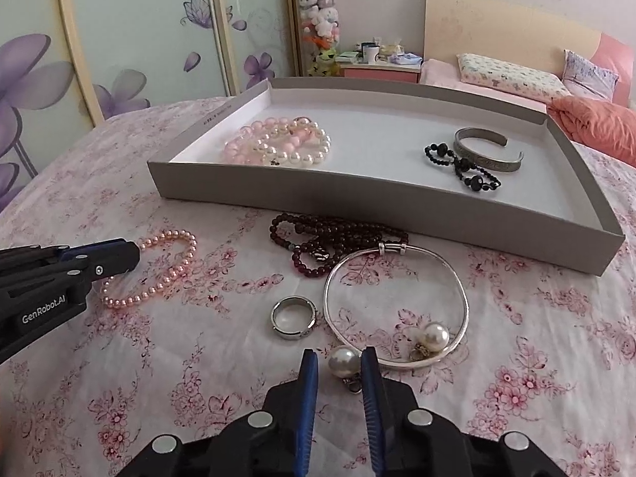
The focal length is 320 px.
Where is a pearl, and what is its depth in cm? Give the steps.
Location: (344, 363)
Opposite edges: (344, 346), (344, 378)
Apparent span = 378 − 346 = 32 px
Actual span ≈ 1.3 cm
Distance from the camera = focal length × actual span ÷ apparent span = 320 × 1.3 ÷ 32 = 13.0 cm
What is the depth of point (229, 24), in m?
1.09
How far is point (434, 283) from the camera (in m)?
0.16
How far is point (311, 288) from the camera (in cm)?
15.9
